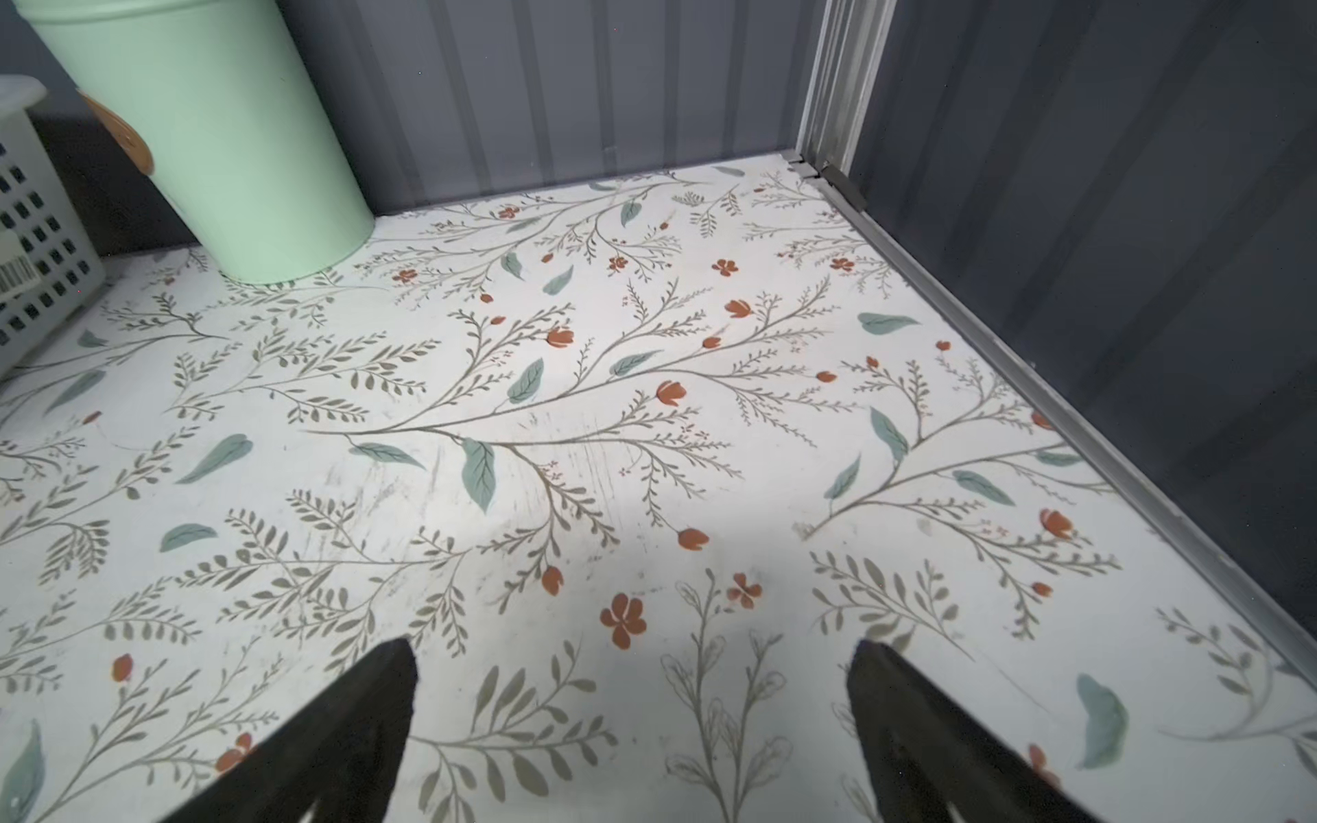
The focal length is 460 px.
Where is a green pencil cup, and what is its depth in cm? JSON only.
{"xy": [189, 73], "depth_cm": 23.8}
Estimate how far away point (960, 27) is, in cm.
30.6
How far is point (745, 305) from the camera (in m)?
0.284
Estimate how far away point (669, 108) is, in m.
0.409
